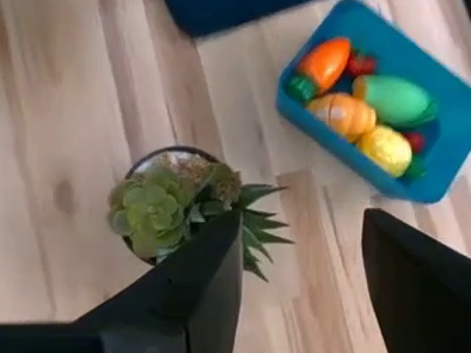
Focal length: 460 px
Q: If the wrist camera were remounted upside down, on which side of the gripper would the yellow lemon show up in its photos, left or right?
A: Left.
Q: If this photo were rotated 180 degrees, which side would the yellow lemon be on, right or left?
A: Left.
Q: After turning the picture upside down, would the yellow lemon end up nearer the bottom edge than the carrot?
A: No.
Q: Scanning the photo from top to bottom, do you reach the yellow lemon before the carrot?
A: No.
